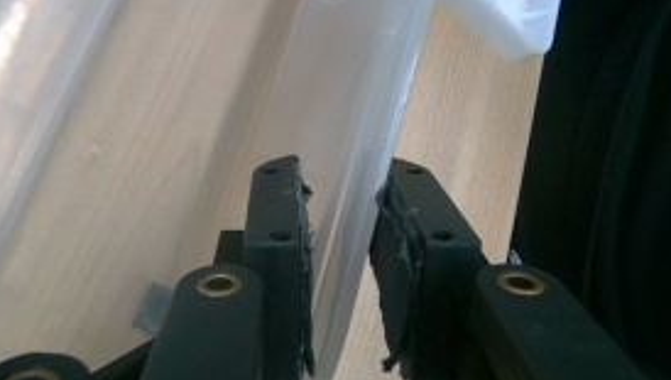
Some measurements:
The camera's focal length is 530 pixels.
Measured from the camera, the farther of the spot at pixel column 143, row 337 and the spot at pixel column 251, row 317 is the spot at pixel column 143, row 337.
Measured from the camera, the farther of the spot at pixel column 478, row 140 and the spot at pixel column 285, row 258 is the spot at pixel column 478, row 140.
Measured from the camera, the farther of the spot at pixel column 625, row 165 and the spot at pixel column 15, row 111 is the spot at pixel column 625, row 165.
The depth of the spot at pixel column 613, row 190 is 0.249m.
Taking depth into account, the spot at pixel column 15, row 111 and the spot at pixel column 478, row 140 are 0.173m apart.
